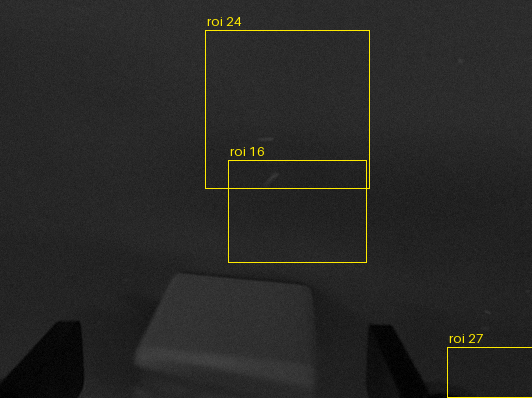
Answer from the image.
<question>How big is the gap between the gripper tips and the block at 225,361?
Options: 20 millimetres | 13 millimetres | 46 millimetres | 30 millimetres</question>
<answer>30 millimetres</answer>
